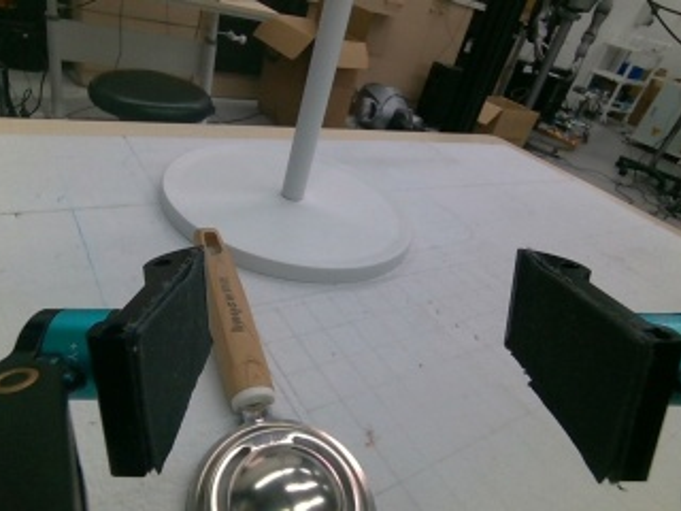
Seen from the camera, of the stand at (290, 218) and the surface at (471, 231) the further one is the surface at (471, 231).
When the scoop at (235, 352) and the surface at (499, 143) are compared by distance to the camera, the closer is the scoop at (235, 352).
Between the surface at (150, 299) and the surface at (88, 203), the object deeper in the scene is the surface at (88, 203).
Of the surface at (75, 228) and the surface at (635, 62), the shallower in depth is the surface at (75, 228).
